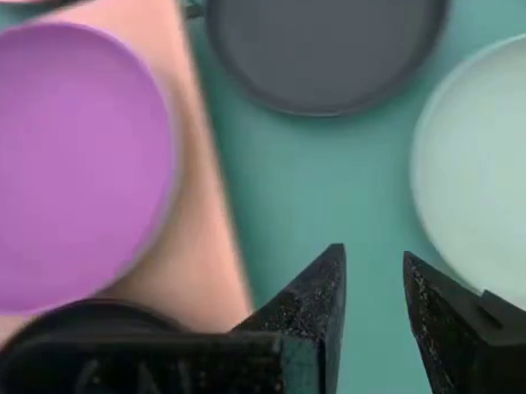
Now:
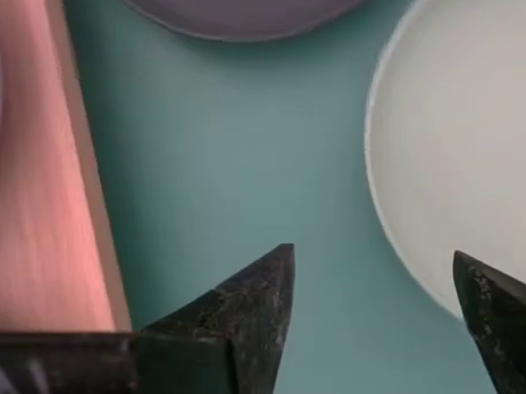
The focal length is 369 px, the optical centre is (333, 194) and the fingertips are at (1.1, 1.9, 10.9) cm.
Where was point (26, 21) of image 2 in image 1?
[190, 112]
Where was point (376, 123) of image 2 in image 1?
[422, 163]
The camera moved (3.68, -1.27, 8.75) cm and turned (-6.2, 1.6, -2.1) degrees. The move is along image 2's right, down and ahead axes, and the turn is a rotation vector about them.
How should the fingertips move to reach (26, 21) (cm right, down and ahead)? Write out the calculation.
Same point in image 1: (190, 112)
Lens distortion: small
With the camera's turn undone = (190, 112) rotated by (6.2, -1.6, 2.1) degrees = (177, 62)
Disparity in x = 177 - 26 = 151 px
Pixels from centre = 177 - 333 = -156 px
Depth = (focal length · move right - pixels from centre · move ahead) / disparity = (369 · 3.68 - (-156) · 8.75) / 151 = (1357.92 - (-1365)) / 151 = 2722.92 / 151 = 18.0 cm
Right of the camera ≈ -15.2 cm
Down from the camera ≈ -8.6 cm
From the fingertips = (right, down, depth) - fingertips = (-15.2, -8.6, 18.0) - (1.1, 1.9, 10.9) = (-16.3, -10.5, 7.1) cm
Between the fingers? no
